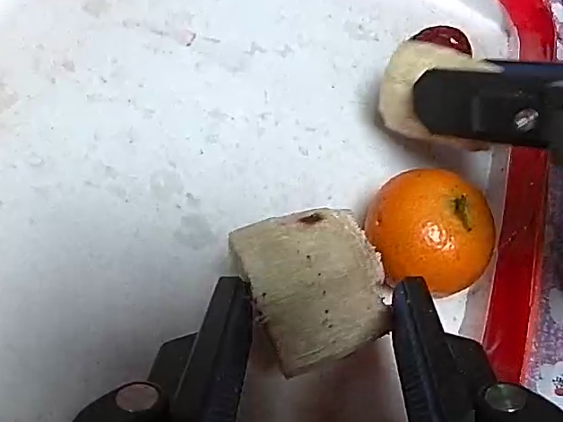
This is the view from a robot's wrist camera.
sensor-to-pale cut chunk at (x=309, y=265) distance ... 11 centimeters
required jaw opening for the pale cut chunk at (x=309, y=265) ... 3 centimeters
